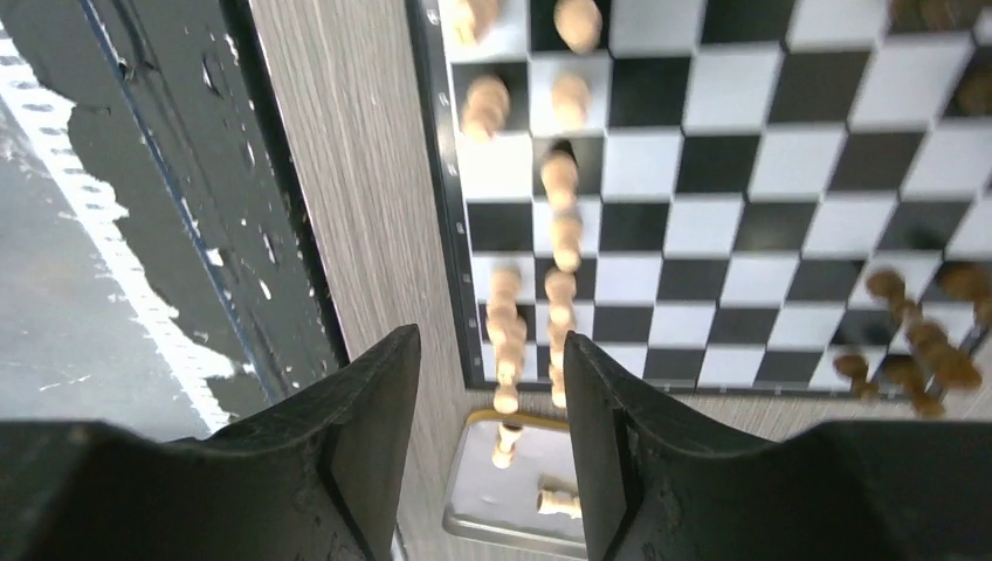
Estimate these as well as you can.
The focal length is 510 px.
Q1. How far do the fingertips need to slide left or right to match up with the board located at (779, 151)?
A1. 4.8 in right

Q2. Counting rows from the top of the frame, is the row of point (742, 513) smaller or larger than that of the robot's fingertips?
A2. larger

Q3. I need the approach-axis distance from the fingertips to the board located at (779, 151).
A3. 3.7 in

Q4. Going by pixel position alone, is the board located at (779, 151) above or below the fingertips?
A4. above

